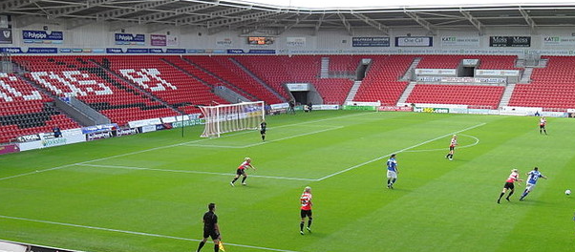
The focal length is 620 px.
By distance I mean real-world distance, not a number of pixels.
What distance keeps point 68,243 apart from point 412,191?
13.3 metres

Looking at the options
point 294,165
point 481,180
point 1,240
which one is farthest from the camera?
point 294,165

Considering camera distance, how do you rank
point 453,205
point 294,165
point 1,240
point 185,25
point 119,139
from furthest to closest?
point 185,25 → point 119,139 → point 294,165 → point 453,205 → point 1,240

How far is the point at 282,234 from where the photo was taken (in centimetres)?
1943

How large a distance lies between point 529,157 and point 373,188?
472 inches

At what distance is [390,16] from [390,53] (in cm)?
860

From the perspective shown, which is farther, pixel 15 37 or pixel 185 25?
pixel 185 25

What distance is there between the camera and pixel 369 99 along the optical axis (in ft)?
226

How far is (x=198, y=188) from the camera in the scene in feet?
87.3

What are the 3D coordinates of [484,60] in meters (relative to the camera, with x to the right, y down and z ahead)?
(22.16, -7.35, 69.08)

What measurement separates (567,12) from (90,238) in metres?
54.7

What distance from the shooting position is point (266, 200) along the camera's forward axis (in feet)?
78.9

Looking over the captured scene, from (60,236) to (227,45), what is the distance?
53.7m

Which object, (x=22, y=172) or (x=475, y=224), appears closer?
(x=475, y=224)

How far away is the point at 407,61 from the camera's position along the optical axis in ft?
241

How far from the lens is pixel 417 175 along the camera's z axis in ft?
94.3

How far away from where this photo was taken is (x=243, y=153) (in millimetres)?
36446

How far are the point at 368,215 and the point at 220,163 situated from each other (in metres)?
13.2

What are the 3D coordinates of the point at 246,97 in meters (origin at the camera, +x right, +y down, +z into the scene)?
(-4.10, -2.86, 63.07)

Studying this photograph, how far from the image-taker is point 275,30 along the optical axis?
247 feet

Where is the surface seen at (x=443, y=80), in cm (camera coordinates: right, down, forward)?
(1741, -506, 6871)

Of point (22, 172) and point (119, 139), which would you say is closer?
point (22, 172)

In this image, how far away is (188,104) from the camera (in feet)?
185
